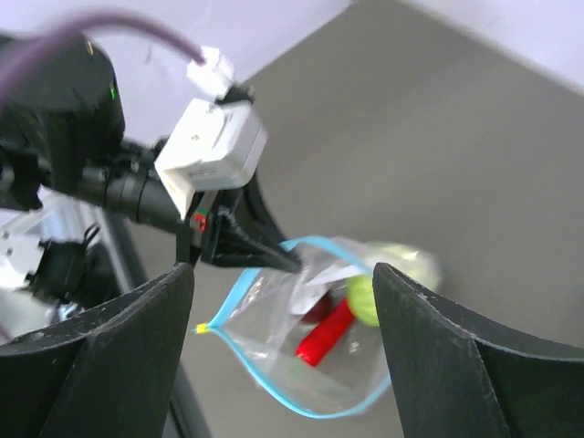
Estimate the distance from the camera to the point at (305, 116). 25.4 inches
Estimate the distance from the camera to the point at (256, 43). 30.4 inches
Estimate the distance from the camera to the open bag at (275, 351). 14.6 inches
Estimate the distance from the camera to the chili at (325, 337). 16.4 inches
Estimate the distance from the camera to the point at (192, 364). 20.0 inches
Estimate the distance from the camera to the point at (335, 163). 22.8 inches
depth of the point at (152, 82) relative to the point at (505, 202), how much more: 9.9 inches
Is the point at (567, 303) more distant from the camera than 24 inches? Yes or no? No
